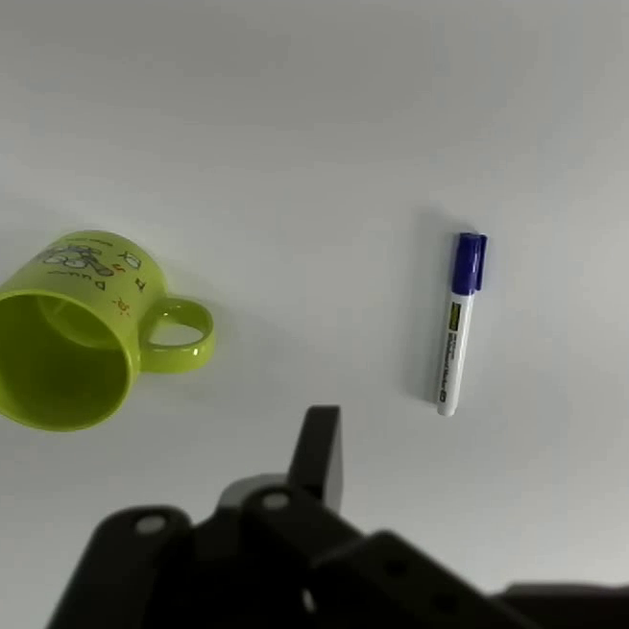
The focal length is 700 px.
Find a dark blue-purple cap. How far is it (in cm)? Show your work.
Pixel: (472, 243)
Edges: (465, 294), (472, 233)
Span in the image = sqrt((472 - 465)^2 + (294 - 233)^2) = 61 px
Real span: about 3.9 cm
Depth = focal length * real span / span in the image = 700 * 3.9 / 61 = 44.8 cm
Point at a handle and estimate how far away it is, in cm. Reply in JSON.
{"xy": [165, 358], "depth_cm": 38.5}
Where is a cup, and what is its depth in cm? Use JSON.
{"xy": [59, 349], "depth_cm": 43.8}
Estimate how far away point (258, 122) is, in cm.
40.7
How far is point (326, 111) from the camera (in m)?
0.41
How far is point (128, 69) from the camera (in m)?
0.39
